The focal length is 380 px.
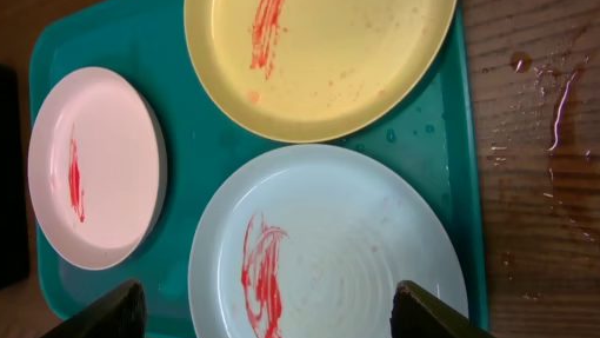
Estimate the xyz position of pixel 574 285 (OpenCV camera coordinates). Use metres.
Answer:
(0.145, 0.061, 0.215)

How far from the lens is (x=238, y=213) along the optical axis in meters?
0.281

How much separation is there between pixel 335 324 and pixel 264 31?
0.675 feet

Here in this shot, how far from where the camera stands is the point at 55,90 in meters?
0.353

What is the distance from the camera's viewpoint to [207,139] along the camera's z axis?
0.999 ft

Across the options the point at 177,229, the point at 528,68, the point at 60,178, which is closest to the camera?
the point at 528,68

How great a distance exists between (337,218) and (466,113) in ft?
0.327

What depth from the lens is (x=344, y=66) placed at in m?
0.250

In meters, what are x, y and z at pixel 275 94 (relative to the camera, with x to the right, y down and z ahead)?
(-0.018, -0.053, 0.271)

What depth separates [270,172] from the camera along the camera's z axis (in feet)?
0.876

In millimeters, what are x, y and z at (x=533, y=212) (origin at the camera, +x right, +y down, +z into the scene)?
(128, 24, 221)

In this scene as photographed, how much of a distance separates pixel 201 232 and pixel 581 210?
0.759 feet

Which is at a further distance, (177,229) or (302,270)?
(177,229)

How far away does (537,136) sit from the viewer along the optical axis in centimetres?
22.0

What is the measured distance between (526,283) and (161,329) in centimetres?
27.4

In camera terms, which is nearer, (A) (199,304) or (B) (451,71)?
(B) (451,71)

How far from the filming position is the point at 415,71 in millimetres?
224

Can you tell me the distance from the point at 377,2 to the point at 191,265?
0.220m

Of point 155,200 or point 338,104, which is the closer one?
point 338,104

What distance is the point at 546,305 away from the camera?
0.220m

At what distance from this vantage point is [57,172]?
0.375 m

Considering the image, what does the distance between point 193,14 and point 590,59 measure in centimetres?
24.6

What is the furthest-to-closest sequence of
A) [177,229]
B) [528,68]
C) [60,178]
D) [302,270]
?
1. [60,178]
2. [177,229]
3. [302,270]
4. [528,68]
